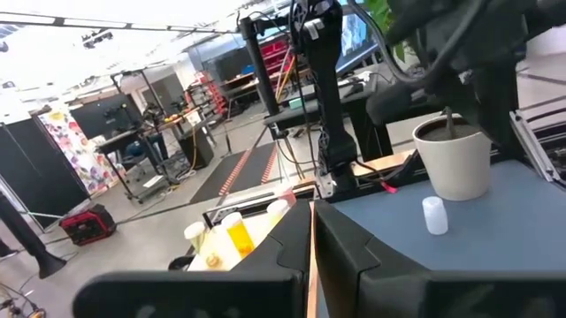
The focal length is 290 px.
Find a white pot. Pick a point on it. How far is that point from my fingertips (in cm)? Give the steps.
Where the fingertips would meet: pixel (312, 211), depth ≈ 11.0 cm
White pot: pixel (453, 159), depth ≈ 50.4 cm
Ahead = object depth - fingertip depth = 50.4 - 11.0 = 39.4 cm
Right of the fingertips ≈ 28.7 cm
Down from the fingertips ≈ -2.3 cm
Straight-line distance = √(ahead² + right² + down²) = √(39.4² + 28.7² + (-2.3)²) = 48.8 cm
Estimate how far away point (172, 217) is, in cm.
316.7
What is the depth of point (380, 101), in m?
0.276
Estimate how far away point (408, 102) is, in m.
0.272
